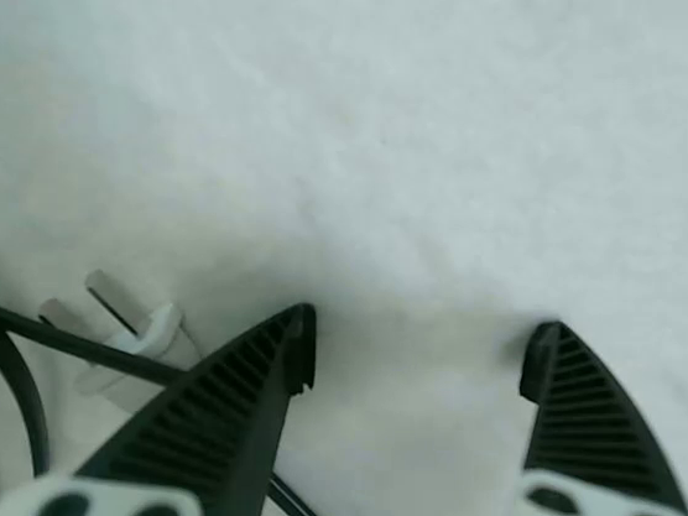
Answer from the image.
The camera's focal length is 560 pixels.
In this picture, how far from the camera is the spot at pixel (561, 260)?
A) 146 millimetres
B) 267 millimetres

A) 146 millimetres

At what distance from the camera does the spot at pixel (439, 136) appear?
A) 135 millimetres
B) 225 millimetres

A) 135 millimetres

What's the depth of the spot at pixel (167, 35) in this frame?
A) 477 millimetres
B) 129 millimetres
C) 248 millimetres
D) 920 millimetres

B) 129 millimetres

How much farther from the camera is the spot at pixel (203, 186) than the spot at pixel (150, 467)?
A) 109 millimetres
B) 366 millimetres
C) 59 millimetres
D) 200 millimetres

C) 59 millimetres

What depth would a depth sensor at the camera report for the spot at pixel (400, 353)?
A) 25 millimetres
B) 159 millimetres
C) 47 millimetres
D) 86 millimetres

B) 159 millimetres

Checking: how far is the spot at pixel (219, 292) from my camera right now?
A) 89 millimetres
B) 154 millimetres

B) 154 millimetres

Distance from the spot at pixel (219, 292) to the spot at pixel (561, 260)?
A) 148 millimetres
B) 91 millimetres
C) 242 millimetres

B) 91 millimetres

